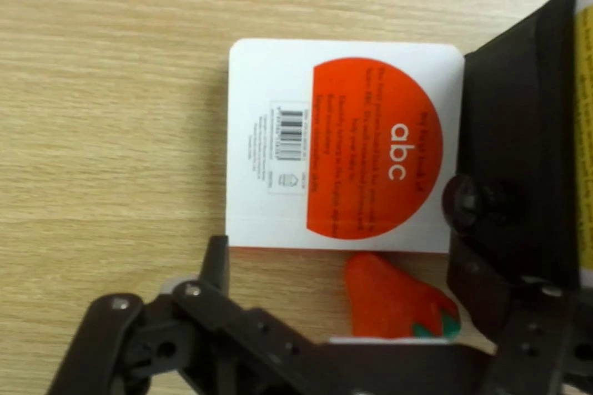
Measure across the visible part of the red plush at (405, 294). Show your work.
Real size ~ 4.0 cm
Endpoints: (347, 296), (445, 293)
Apparent size = sqrt((445 - 347)**2 + (296 - 293)**2) = 98 px
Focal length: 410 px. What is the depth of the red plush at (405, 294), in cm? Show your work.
Distance from the camera = focal length * real size / apparent size = 410 * 4.0 / 98 = 16.7 cm
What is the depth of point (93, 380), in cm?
8.2
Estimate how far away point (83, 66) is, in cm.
19.1
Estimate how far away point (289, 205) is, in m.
0.179
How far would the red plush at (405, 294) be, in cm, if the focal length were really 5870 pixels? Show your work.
Distance from the camera = focal length * real size / apparent size = 5870 * 4.0 / 98 = 239.6 cm
